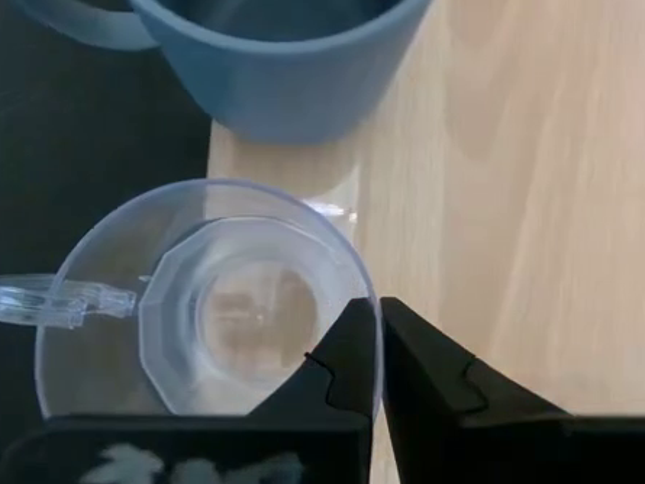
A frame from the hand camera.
What depth does the camera see the point at (441, 368) at?
Answer:
~2.7 inches
Could you estimate how far the point at (387, 187) is from the camera?
Answer:
~7.8 inches
The point at (57, 41) closer than the point at (352, 312)? Yes or no?
Answer:
no
Going by depth from the camera, is the point at (423, 238) the nearer one relative to the point at (9, 122)? Yes or no?
Answer:
yes
camera to the point at (425, 109) distance pls
Answer:
~7.9 inches
What's the as-the-crow-flies distance from the point at (57, 41) to the point at (387, 187)?
Answer:
~7.1 inches
